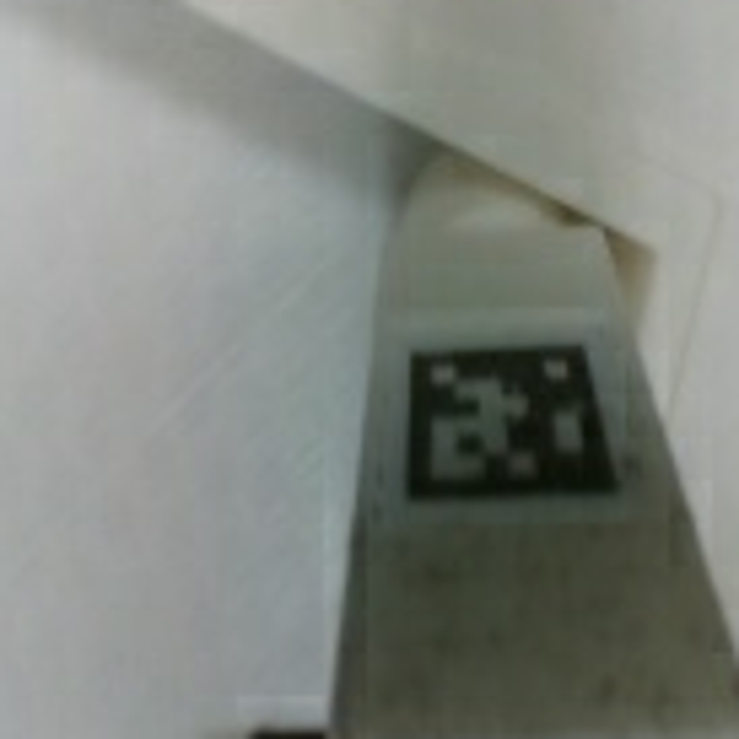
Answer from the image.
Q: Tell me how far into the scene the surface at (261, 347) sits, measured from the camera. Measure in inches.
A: 5.9 in
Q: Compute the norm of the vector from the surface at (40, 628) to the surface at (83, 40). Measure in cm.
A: 6.2 cm
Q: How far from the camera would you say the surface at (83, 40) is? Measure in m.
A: 0.140 m
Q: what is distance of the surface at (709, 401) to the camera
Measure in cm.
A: 11.9 cm
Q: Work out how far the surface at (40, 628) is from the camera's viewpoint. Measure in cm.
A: 16.4 cm
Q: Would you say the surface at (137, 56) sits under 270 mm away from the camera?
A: yes
